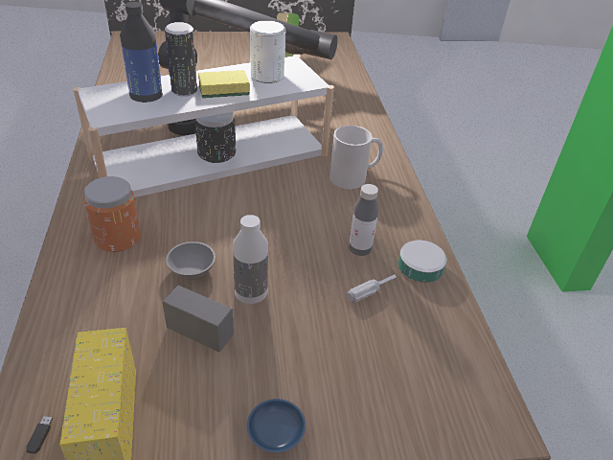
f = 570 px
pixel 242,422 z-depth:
79.5 centimeters
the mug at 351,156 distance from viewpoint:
117.8 centimeters
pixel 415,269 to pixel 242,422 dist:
40.6 centimeters
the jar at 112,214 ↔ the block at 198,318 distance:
26.9 centimeters
